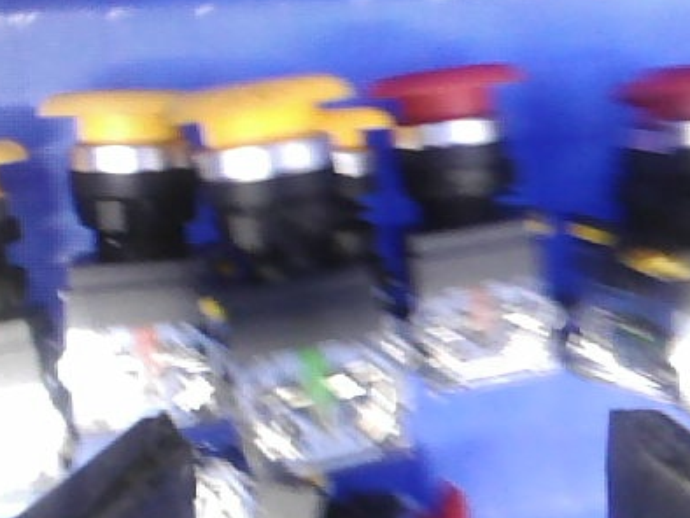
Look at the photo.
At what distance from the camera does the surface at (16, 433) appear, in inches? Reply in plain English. From the lens, the surface at (16, 433) is about 7.5 inches away.
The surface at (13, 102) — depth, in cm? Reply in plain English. The camera is separated from the surface at (13, 102) by 22.2 centimetres.
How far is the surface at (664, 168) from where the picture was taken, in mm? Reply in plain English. Along the camera's viewing axis, the surface at (664, 168) is 200 millimetres out.
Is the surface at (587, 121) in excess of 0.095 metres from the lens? Yes.
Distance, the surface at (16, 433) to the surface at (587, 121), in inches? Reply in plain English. The distance of the surface at (16, 433) from the surface at (587, 121) is about 6.5 inches.
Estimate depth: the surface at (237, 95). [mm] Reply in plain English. The camera sees the surface at (237, 95) at a depth of 175 millimetres.
